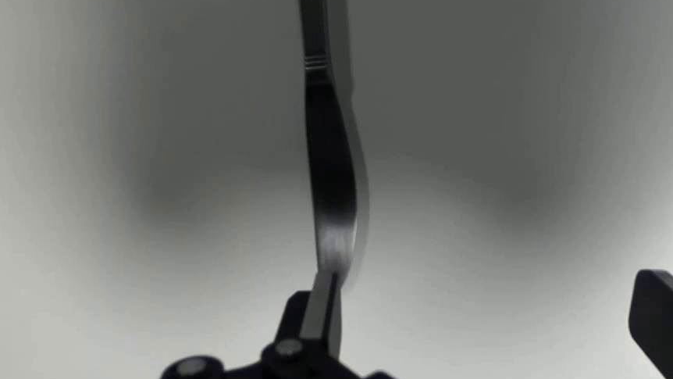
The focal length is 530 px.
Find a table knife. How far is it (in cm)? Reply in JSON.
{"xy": [330, 163], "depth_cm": 23.0}
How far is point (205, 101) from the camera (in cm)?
23.5
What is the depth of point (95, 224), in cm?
25.8
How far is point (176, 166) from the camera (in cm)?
24.5
